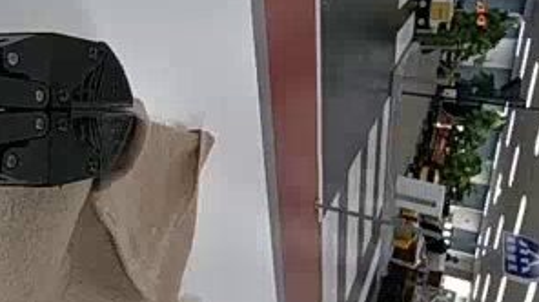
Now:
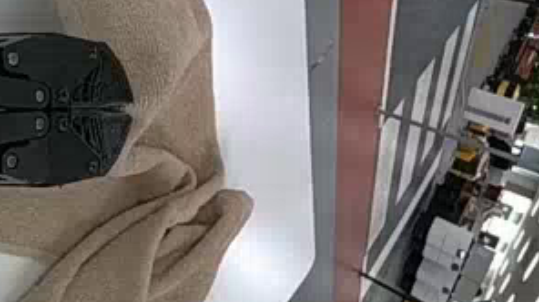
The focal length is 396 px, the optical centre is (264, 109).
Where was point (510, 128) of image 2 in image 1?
[437, 211]
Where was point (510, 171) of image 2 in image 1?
[446, 255]
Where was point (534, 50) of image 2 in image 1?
[443, 137]
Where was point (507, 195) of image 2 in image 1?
[447, 280]
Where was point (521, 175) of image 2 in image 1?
[456, 258]
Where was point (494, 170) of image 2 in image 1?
[431, 255]
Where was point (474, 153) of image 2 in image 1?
[410, 240]
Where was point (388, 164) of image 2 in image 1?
[332, 261]
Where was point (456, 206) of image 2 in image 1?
[403, 298]
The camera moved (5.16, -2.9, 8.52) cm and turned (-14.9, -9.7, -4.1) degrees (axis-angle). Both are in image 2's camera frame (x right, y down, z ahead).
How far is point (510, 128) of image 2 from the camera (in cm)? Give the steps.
In image 1: (437, 211)
Lens distortion: small
Without the rotation = (437, 211) rotated by (14.9, 9.7, 4.1) degrees = (511, 125)
Parallax in y = 125 − 128 = -3 px, too small to triangulate
Estimated depth ≈ 701.3 cm
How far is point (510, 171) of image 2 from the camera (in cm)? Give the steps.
In image 1: (446, 255)
Lens distortion: small
Without the rotation = (446, 255) rotated by (14.9, 9.7, 4.1) degrees = (511, 169)
Parallax in y = 169 − 171 = -2 px, too small to triangulate
Estimated depth ≈ 916.2 cm
